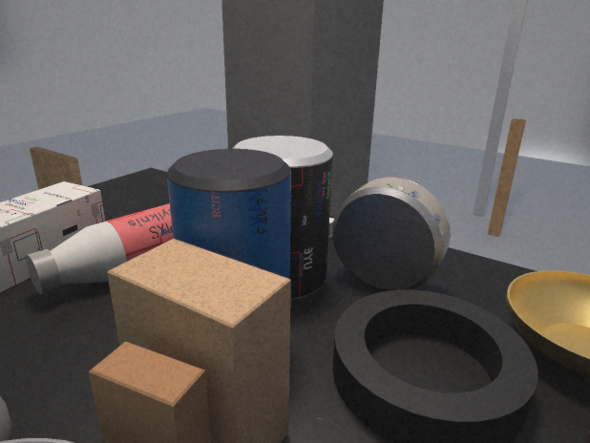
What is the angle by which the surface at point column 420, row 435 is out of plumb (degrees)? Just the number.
0
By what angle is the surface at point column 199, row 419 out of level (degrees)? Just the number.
90
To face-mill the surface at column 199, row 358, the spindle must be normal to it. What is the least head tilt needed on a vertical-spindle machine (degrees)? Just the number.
90
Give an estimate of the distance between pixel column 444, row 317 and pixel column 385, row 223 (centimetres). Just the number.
7.6
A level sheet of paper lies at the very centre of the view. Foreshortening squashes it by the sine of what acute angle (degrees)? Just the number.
24
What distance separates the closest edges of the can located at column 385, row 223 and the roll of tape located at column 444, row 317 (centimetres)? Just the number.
1.8
